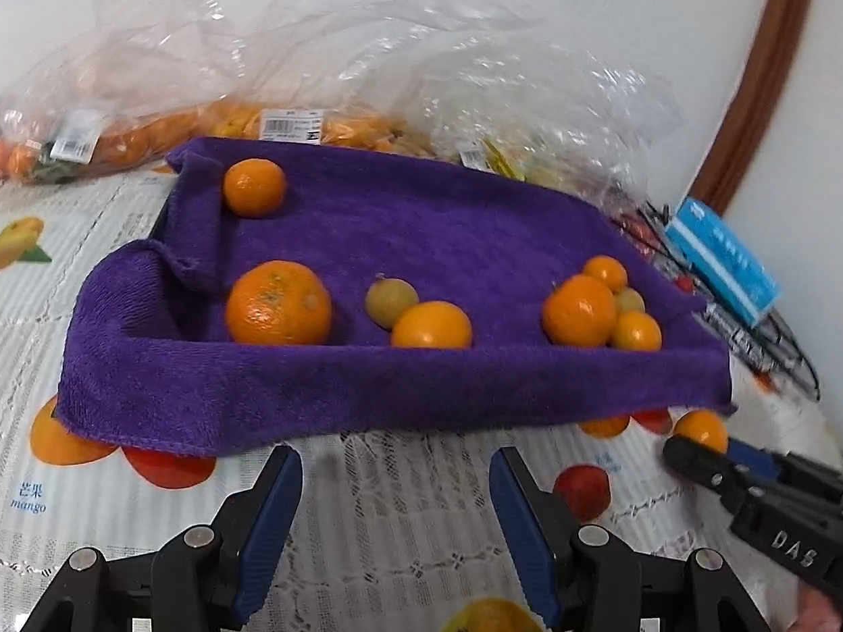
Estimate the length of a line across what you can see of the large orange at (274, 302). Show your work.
Real size ~ 4.0 cm
Opposite edges: (226, 302), (330, 302)
Size in the image = 330 - 226 = 104 px
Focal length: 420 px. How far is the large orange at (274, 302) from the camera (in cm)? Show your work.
Depth = focal length * real size / size in the image = 420 * 4.0 / 104 = 16.2 cm
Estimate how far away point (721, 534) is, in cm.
15.6
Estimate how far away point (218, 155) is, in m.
0.24
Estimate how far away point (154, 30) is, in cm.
17.4
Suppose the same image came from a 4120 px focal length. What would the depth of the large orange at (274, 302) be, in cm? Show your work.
Depth = focal length * real size / size in the image = 4120 * 4.0 / 104 = 158.5 cm
